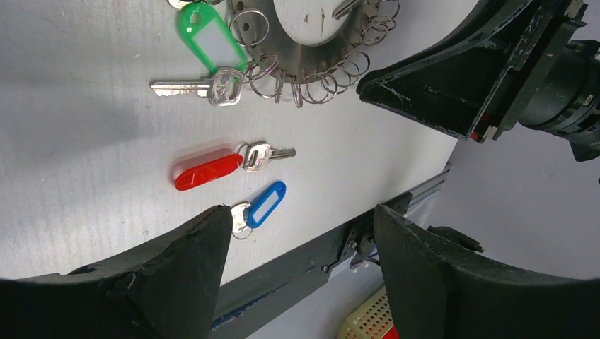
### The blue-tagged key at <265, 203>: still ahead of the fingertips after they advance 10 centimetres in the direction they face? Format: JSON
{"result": false}

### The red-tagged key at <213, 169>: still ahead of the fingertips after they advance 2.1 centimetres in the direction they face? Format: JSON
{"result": true}

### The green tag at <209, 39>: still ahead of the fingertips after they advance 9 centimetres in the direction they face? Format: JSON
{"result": false}

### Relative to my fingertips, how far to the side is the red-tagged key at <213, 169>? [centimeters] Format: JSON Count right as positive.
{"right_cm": -5.6}

